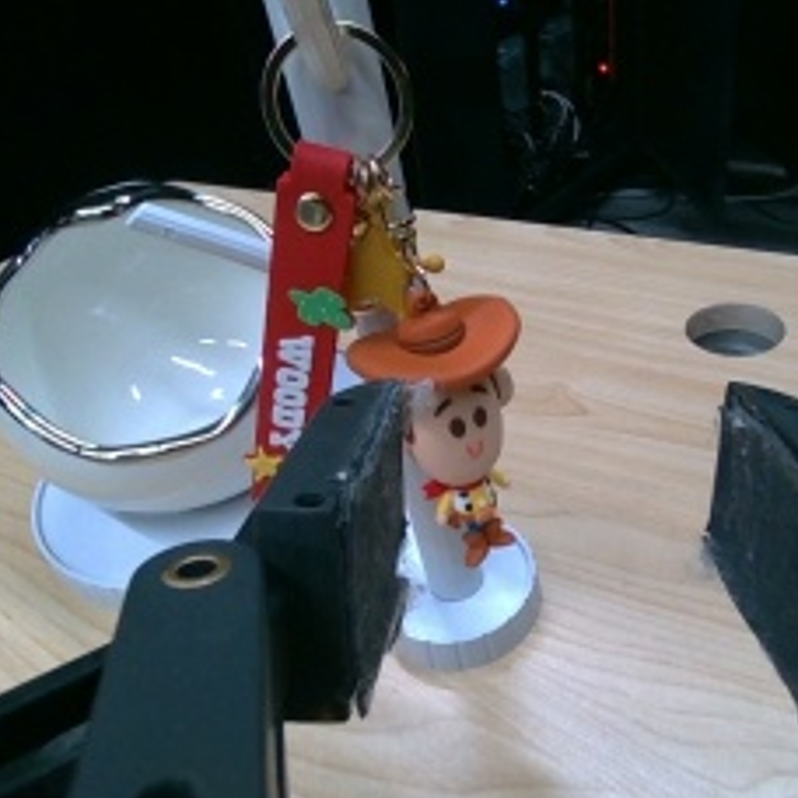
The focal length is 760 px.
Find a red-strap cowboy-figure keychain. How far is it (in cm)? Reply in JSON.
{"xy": [355, 299], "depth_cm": 17.7}
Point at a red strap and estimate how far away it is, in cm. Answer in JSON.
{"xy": [306, 316], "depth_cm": 17.4}
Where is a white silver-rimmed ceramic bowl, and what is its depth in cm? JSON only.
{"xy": [120, 309], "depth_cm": 33.4}
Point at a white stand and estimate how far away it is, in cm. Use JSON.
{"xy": [470, 603], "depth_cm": 26.4}
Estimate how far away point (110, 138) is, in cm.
111.9
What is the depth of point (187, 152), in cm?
125.7
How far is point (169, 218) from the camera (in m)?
0.175
